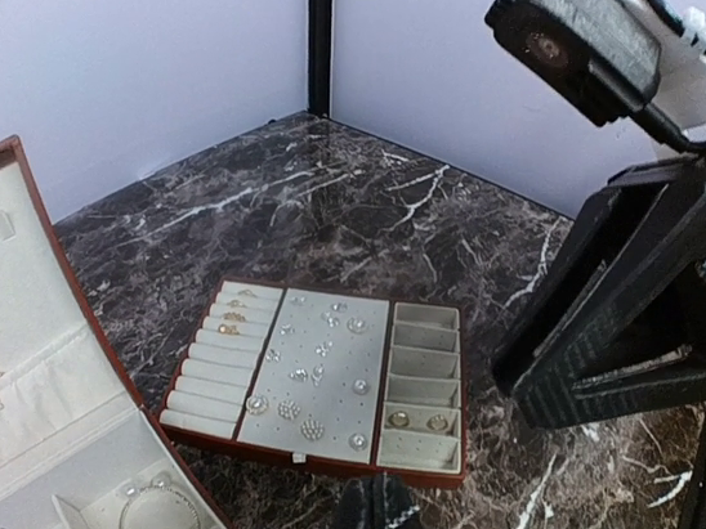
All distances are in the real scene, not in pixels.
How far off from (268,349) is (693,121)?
299mm

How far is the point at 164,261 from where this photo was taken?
433 mm

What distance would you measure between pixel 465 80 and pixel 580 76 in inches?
21.25

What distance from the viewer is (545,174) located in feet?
1.918

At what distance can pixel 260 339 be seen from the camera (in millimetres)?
335

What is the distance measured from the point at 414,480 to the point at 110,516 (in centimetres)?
20.5

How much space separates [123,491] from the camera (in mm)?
244

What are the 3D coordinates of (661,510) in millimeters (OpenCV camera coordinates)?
(225, 182, 234)

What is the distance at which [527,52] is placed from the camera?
4.79 inches

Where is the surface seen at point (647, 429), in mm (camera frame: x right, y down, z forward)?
(240, 136, 289)

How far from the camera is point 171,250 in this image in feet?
1.463

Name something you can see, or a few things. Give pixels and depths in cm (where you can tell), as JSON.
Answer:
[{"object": "thin silvery chain", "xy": [392, 527]}, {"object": "flat tray", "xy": [312, 381], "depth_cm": 30.6}]

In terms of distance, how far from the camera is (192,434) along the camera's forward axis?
0.268 m

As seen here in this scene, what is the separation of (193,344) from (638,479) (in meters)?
0.358

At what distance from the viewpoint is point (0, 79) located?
368mm

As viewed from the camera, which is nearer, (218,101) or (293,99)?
(218,101)

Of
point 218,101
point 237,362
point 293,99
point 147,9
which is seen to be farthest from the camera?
point 293,99

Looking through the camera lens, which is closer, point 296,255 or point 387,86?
point 296,255
